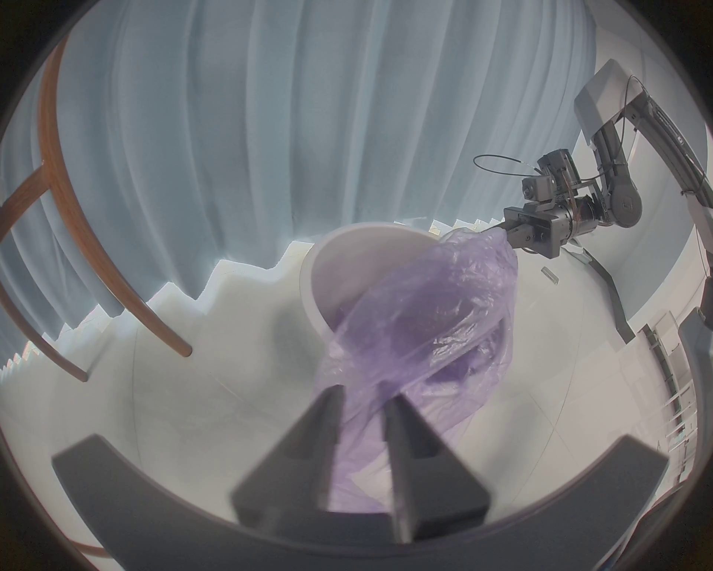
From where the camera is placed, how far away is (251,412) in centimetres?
26.4

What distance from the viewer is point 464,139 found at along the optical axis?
1.462 feet

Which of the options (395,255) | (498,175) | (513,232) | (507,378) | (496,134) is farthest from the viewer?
(498,175)

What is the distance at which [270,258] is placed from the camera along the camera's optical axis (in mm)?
453

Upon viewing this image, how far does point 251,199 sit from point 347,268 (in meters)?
0.251

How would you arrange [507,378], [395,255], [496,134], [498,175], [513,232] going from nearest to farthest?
[513,232]
[395,255]
[507,378]
[496,134]
[498,175]

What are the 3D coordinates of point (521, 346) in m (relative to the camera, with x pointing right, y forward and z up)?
(0.476, 0.431, -0.173)

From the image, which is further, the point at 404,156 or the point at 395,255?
the point at 404,156

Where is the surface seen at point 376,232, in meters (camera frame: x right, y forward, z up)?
(0.028, 0.261, 0.074)

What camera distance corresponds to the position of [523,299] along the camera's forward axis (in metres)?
0.573

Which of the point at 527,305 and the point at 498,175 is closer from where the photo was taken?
the point at 527,305

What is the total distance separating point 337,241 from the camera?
230 mm

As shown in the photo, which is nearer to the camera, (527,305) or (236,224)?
(236,224)

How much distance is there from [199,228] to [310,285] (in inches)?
14.73

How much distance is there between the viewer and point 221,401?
0.859 feet

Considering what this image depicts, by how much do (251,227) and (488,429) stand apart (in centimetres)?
65.1

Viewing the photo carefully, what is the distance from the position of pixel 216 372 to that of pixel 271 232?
0.317 m

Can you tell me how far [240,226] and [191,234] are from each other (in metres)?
0.109

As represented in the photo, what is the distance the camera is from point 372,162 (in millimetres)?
453

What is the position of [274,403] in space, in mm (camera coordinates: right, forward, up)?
(-139, 282, -200)

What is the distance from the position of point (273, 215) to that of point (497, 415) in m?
0.658

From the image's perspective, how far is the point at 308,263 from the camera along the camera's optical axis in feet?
0.620

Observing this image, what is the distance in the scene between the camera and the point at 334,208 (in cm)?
45.7
